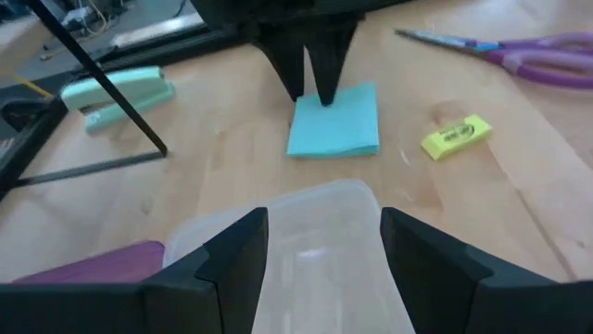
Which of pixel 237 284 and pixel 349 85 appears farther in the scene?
pixel 349 85

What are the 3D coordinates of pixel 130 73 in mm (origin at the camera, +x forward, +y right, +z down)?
(361, -205, -116)

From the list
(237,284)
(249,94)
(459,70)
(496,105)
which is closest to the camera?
(237,284)

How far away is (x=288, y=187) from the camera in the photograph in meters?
0.243

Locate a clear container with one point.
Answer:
(315, 231)

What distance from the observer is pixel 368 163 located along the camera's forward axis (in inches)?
9.37

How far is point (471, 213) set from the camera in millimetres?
192

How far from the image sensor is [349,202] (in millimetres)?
220

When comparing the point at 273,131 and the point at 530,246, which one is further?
the point at 273,131

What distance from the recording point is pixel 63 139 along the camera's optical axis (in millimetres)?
387

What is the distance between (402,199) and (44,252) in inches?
12.16

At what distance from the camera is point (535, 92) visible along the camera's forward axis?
0.242m

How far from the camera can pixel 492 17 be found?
0.322 m

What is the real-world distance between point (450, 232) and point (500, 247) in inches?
1.07

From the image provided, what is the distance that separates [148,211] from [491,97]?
311 millimetres

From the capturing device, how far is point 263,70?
36.9 centimetres

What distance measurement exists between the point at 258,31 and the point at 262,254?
229mm

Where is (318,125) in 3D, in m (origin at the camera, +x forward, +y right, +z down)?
(0.264, 0.017, -0.039)
